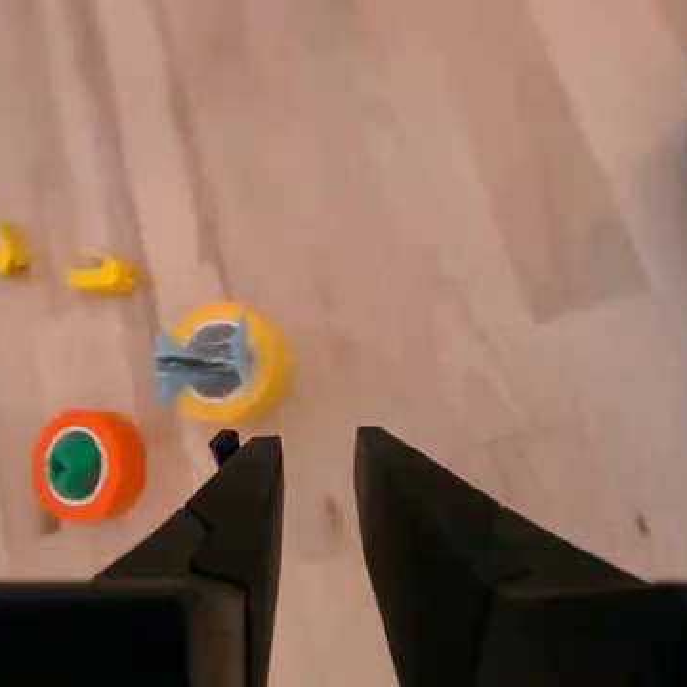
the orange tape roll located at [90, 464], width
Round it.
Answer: 6 cm
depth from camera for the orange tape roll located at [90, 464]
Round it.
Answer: 33 cm
